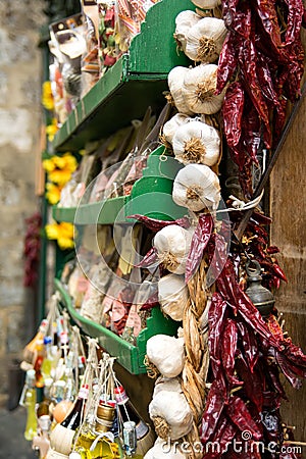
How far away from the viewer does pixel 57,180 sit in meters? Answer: approx. 2.44m
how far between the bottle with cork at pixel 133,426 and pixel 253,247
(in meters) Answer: approx. 0.31m
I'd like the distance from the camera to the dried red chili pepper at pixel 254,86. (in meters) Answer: approx. 1.30m
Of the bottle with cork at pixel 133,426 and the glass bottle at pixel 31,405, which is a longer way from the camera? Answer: the glass bottle
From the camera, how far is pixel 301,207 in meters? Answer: approx. 1.40m
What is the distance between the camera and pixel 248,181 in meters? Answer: approx. 1.34m
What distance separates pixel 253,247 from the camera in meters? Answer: approx. 1.38m
